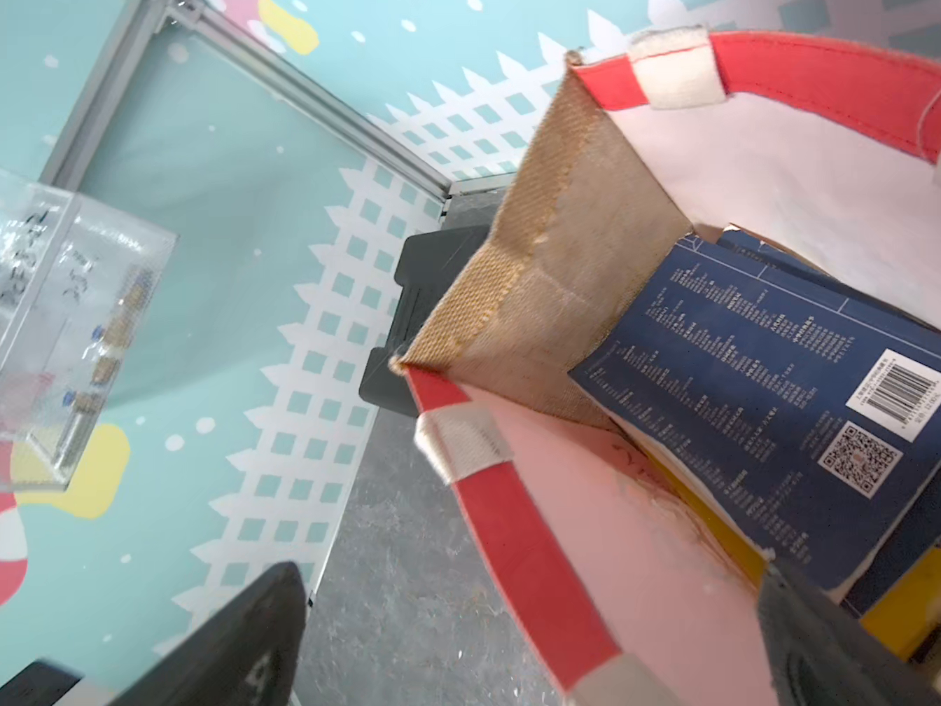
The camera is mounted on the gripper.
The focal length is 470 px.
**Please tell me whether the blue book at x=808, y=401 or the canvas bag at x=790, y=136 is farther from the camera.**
the blue book

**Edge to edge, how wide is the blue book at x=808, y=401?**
12.6 cm

